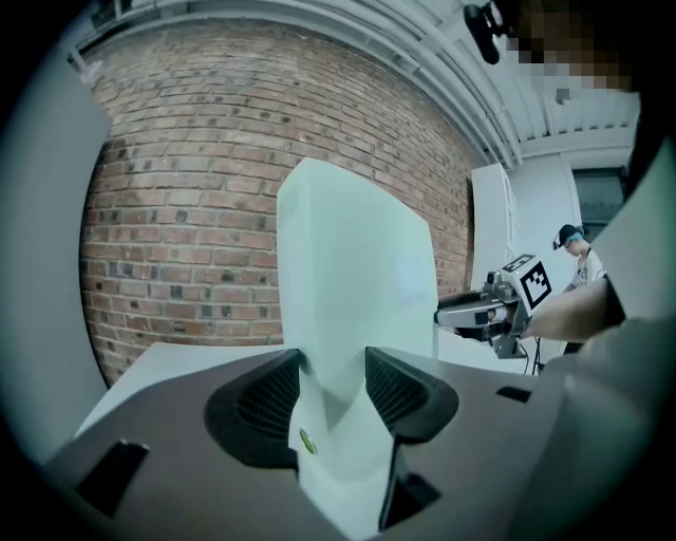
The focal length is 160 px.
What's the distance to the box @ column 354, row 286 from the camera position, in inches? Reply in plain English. The estimated depth of the box @ column 354, row 286 from the camera is 4.3 in.
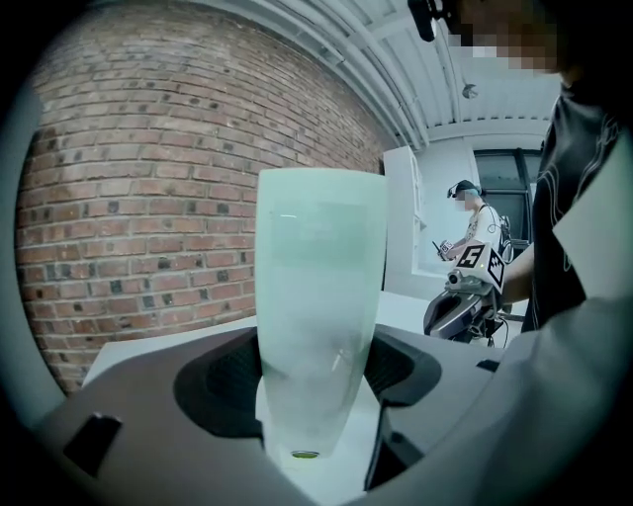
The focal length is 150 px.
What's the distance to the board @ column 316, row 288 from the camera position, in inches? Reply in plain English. The estimated depth of the board @ column 316, row 288 from the camera is 3.0 in.
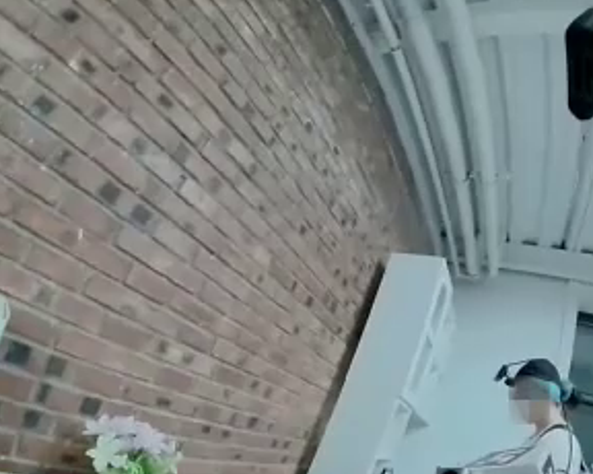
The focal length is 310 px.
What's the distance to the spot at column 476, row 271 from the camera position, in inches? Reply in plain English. The estimated depth of the spot at column 476, row 271 from the camera is 91.8 in.
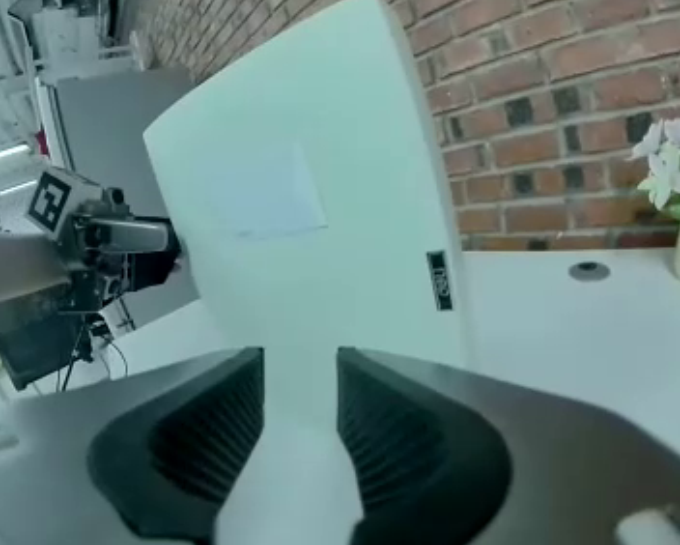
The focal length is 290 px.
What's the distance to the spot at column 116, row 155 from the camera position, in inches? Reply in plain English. The estimated depth of the spot at column 116, row 155 from the camera is 28.6 in.
